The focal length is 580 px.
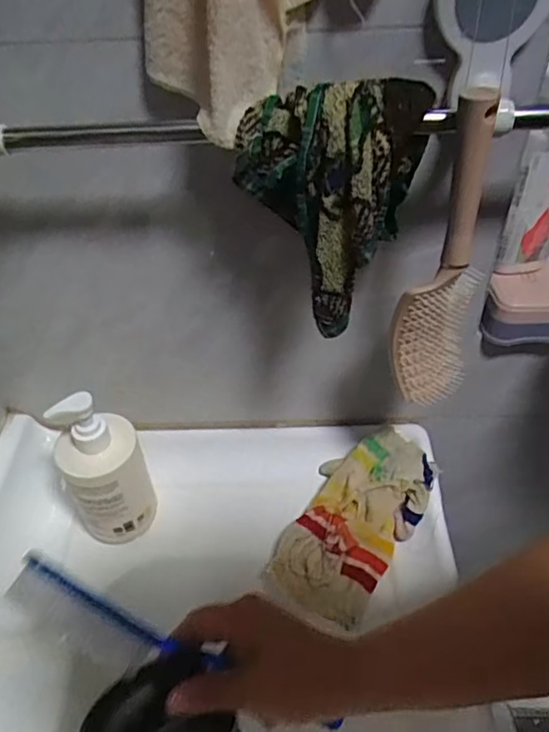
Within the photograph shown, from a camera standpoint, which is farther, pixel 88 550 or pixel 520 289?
pixel 88 550

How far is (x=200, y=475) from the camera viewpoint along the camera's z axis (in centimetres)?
65.8

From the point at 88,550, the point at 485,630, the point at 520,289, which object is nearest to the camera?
the point at 485,630

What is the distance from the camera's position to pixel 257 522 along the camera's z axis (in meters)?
0.66

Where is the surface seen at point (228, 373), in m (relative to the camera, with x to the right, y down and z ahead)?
(-0.051, 0.009, 0.637)

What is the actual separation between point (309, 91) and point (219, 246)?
0.17m

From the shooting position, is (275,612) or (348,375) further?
(348,375)

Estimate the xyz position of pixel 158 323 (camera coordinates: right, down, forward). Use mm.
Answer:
(-119, -44, 593)

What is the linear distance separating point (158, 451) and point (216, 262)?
24.7cm

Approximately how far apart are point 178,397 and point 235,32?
1.296ft

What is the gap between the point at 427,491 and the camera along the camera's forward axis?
0.60 metres

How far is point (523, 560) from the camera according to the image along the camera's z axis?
35.5cm

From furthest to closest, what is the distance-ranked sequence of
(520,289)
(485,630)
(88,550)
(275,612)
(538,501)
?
1. (538,501)
2. (88,550)
3. (520,289)
4. (275,612)
5. (485,630)

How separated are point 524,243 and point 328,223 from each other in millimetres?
257

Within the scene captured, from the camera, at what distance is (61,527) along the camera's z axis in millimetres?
631

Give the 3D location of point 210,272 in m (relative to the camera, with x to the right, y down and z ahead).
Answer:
(-0.060, -0.087, 0.537)

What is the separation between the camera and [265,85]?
388mm

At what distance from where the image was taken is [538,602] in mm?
336

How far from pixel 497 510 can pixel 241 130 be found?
24.58 inches

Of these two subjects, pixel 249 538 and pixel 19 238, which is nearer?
pixel 19 238

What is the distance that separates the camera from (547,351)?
0.60 meters

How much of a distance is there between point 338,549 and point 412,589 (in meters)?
0.08

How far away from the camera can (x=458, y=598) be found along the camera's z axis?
1.147 ft
